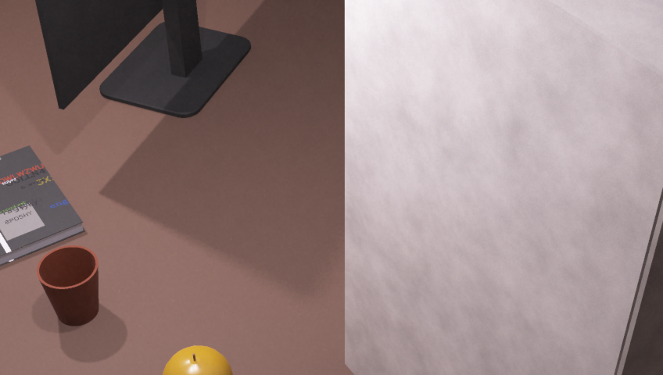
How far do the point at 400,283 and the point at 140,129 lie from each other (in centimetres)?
66.3

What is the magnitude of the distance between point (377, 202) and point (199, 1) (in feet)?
3.043

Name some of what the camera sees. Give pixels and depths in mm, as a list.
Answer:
- cup (67,273): 1323 mm

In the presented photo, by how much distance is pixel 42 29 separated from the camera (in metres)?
1.344

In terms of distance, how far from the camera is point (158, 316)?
1323 mm

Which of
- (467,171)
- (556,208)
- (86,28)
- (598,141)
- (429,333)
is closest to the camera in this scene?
(598,141)

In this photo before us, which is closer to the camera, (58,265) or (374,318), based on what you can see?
(374,318)

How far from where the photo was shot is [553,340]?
873mm

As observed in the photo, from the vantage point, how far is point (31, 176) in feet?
4.900

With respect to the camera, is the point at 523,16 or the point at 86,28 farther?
the point at 86,28

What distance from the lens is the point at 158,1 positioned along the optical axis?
158.8 centimetres

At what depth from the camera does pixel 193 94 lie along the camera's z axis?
1644 millimetres

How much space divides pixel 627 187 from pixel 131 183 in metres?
0.914

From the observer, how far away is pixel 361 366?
1226 millimetres

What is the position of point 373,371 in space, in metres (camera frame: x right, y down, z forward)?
(0.046, 0.204, 1.204)

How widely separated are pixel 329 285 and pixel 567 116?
25.78 inches

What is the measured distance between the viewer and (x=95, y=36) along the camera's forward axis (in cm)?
145.2

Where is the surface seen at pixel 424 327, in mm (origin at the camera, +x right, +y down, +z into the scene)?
(91, 137, 1056)
